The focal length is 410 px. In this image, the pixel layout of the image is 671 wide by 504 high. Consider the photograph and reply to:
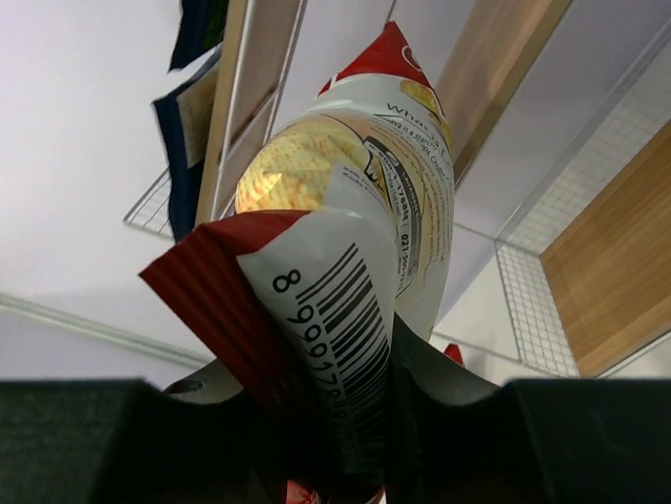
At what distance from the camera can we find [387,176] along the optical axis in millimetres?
113

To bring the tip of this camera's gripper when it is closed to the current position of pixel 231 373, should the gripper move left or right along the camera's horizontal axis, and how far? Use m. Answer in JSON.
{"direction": "left", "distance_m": 0.018}

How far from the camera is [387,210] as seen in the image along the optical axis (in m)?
0.10

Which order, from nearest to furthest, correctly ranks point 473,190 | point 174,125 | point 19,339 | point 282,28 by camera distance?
1. point 174,125
2. point 282,28
3. point 473,190
4. point 19,339

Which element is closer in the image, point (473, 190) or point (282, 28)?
point (282, 28)

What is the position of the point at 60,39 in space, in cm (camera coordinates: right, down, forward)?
(-40.5, -31.5, 58.9)

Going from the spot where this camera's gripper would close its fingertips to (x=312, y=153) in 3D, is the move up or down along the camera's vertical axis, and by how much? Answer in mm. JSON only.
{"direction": "up", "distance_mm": 44}

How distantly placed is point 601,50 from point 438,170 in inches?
19.70

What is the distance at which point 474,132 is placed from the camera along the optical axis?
0.26 meters

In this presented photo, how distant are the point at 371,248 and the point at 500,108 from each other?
20.4 centimetres

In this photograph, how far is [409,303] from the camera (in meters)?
0.15

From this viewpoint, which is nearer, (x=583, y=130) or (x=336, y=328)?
(x=336, y=328)

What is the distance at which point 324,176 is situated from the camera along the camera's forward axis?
9.2 cm

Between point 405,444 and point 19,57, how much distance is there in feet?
2.64

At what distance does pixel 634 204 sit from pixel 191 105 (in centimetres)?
43.9

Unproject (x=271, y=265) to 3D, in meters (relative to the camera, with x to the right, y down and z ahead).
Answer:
(-0.012, 0.001, 0.070)

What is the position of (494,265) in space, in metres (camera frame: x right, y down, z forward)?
(0.261, 0.014, 0.691)

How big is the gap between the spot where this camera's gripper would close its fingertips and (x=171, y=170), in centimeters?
21.6

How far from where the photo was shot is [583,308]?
44.6 cm

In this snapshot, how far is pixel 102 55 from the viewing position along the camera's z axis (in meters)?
0.59

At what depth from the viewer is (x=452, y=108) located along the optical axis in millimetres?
336

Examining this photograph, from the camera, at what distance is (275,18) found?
305 mm

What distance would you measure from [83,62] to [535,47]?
644 mm

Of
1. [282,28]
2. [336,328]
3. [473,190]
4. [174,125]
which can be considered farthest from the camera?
[473,190]

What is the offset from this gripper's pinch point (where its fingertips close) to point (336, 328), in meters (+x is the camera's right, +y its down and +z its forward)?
(0.001, -0.006, -0.070)

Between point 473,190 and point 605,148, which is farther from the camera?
point 473,190
